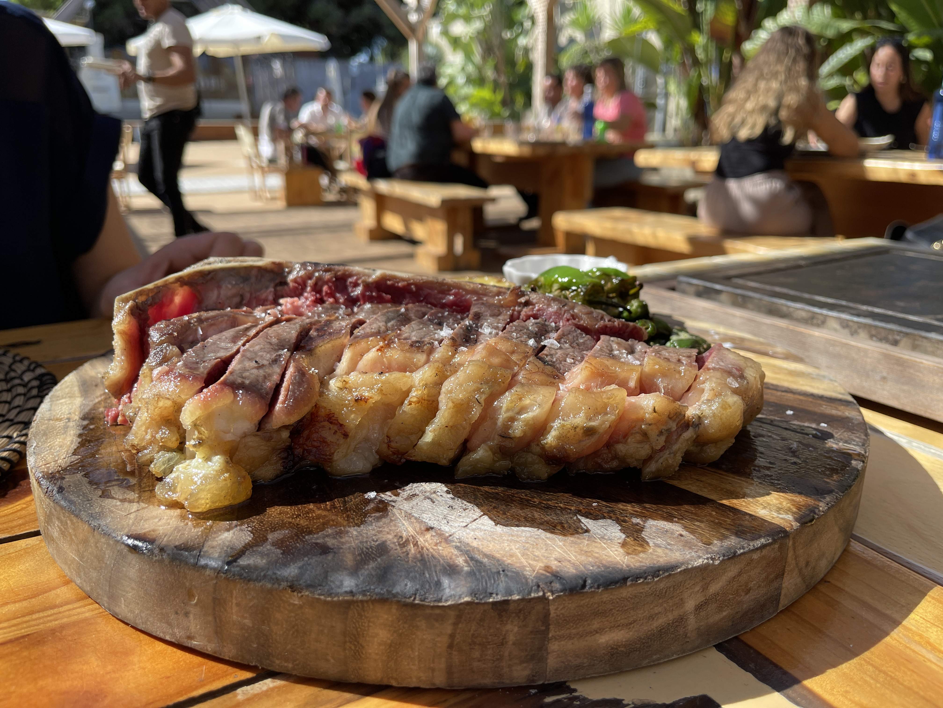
How long is the grilled steak at (399, 381) please? Answer in cm.
23.1
